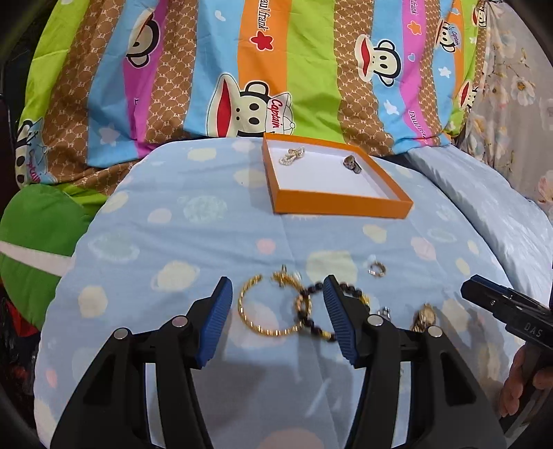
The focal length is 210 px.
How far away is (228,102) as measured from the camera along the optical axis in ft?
1.405

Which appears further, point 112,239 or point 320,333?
point 112,239

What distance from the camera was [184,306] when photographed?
0.496 feet

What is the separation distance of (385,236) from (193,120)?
1.503ft

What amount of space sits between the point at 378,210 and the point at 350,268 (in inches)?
4.35

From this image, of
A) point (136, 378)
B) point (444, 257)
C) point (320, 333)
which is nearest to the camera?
point (136, 378)

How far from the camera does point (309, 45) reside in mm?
433

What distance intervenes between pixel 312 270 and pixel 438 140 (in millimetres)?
833

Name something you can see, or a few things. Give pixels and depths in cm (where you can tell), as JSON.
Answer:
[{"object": "gold twisted bangle", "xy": [258, 311]}, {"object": "dark chunky ring", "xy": [352, 163]}, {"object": "pale blue spotted bedsheet", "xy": [194, 242], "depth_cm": 20.1}, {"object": "orange tray", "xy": [340, 209], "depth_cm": 25.7}, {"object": "small hoop ring", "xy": [376, 268]}, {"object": "dark beaded bracelet", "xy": [313, 316]}]

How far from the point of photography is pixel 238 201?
25.8 cm

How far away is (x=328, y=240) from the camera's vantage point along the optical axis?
228 millimetres

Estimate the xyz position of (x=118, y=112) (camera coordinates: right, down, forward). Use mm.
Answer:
(-384, -271, 356)

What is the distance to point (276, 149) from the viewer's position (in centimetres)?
38.9

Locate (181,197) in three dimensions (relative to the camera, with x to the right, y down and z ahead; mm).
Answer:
(-120, -34, 249)

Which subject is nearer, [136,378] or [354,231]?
[136,378]

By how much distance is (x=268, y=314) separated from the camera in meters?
0.158

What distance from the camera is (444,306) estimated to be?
17.1cm

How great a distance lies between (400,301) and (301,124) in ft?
1.541
